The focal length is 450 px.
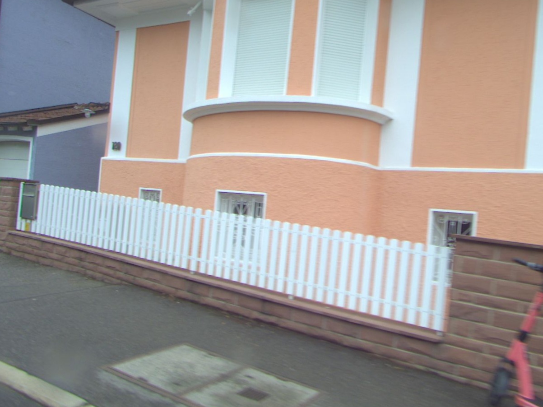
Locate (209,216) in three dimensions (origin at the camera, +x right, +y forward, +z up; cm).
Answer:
(-79, 597, -16)

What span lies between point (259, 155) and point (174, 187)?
9.33 feet

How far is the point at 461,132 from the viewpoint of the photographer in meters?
6.03

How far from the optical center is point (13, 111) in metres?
14.5

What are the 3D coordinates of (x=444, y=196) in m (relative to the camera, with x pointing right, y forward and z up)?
(2.44, 6.06, 0.10)

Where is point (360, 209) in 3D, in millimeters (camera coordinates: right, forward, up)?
(1304, 6410, -84)

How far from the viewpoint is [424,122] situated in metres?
6.34

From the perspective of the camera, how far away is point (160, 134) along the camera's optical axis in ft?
30.8

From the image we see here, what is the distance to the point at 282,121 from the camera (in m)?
6.60

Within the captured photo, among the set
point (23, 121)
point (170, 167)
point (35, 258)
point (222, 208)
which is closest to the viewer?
point (222, 208)

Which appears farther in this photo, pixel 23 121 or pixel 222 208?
pixel 23 121

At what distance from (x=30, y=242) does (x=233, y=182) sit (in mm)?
3646

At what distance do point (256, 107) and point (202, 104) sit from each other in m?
1.90

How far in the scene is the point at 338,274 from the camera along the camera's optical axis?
4944 millimetres

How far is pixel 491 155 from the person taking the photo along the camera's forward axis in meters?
5.80

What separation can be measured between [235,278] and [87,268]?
2270 mm

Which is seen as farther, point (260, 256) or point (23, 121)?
point (23, 121)

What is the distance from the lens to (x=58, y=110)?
15580 millimetres

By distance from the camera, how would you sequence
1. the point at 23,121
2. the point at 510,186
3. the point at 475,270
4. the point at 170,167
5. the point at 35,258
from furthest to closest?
the point at 23,121
the point at 170,167
the point at 35,258
the point at 510,186
the point at 475,270

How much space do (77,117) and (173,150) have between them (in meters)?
5.15

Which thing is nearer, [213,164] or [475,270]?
[475,270]

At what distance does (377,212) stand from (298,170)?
136 centimetres

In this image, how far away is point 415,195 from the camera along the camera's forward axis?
628 centimetres
